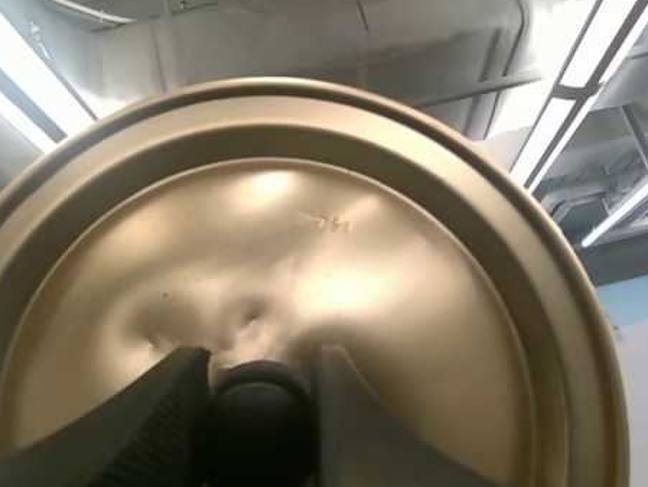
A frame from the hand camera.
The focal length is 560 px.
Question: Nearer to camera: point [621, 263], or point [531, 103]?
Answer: Point [531, 103].

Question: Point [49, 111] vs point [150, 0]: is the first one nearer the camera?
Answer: Yes.

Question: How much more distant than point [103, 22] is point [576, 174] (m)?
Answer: 2.24 m.

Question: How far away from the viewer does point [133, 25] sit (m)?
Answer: 2.21 m.

